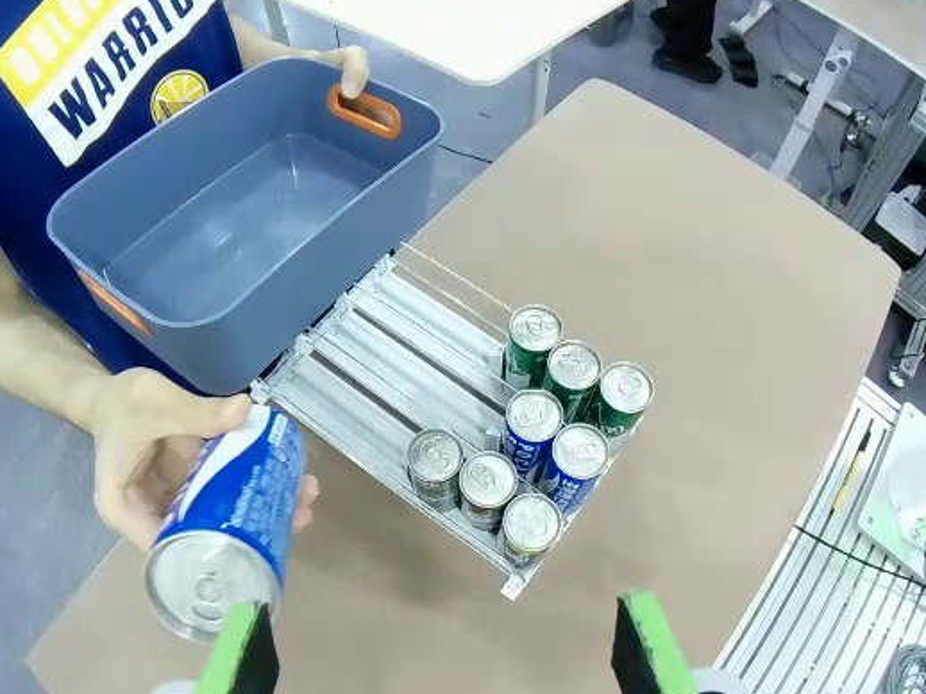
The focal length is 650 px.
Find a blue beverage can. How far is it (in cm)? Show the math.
Location: (576, 465)
Edges: (549, 461), (598, 477)
Apparent span = sqrt((598 - 549)**2 + (477 - 461)**2) = 52 px
Physical span ~ 4.5 cm
Depth = focal length * physical span / apparent span = 650 * 4.5 / 52 = 56.2 cm
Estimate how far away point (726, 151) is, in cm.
89.0
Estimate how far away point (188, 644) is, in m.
0.626
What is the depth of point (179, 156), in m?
0.498
